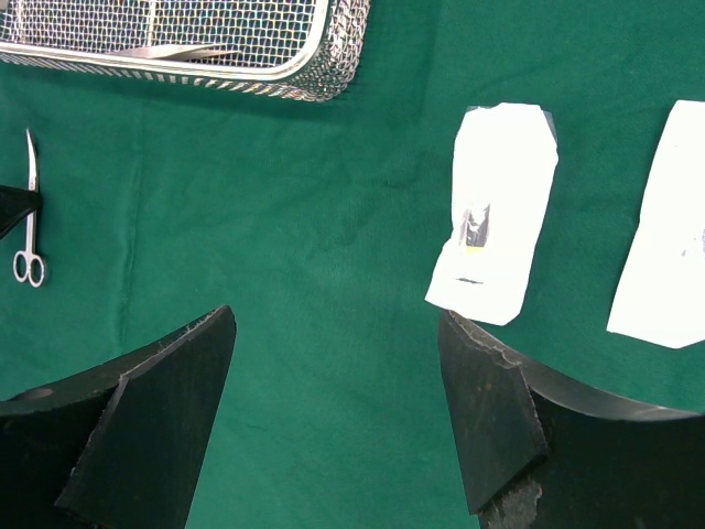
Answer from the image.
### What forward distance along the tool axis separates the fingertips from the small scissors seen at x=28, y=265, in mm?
167 millimetres

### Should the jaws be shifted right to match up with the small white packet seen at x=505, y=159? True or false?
true

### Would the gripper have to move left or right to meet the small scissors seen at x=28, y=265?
left

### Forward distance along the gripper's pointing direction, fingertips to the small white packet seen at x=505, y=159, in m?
0.105 metres

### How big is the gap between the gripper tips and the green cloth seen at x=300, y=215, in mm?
147 millimetres

